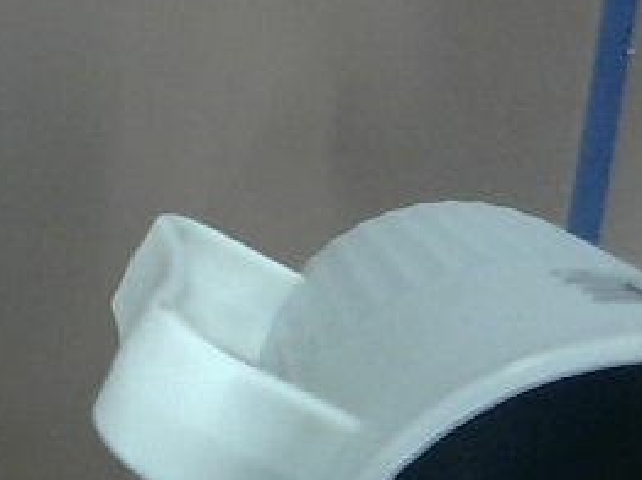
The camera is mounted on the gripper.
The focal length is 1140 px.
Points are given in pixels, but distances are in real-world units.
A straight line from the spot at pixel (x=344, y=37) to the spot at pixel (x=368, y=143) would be 3 centimetres long.
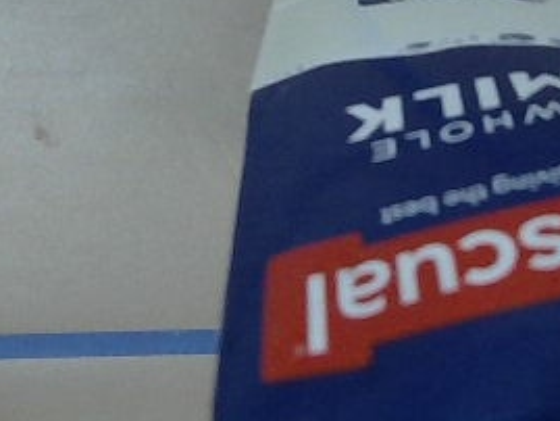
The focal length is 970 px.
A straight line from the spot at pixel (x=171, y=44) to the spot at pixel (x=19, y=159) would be 6 centimetres long.
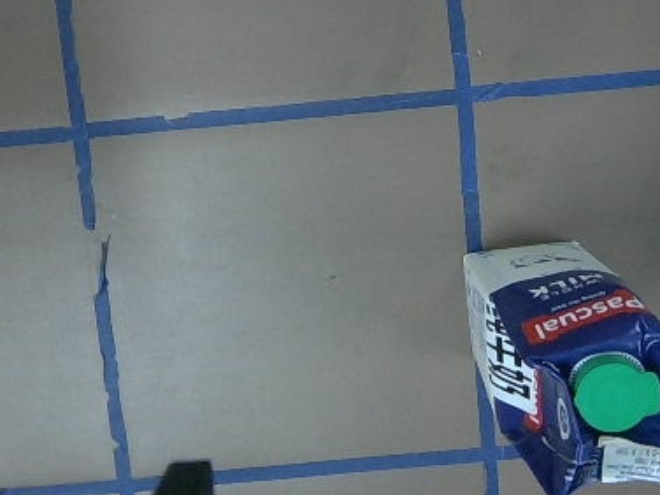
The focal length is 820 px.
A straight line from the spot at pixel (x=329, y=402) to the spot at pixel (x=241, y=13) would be 26 centimetres long.
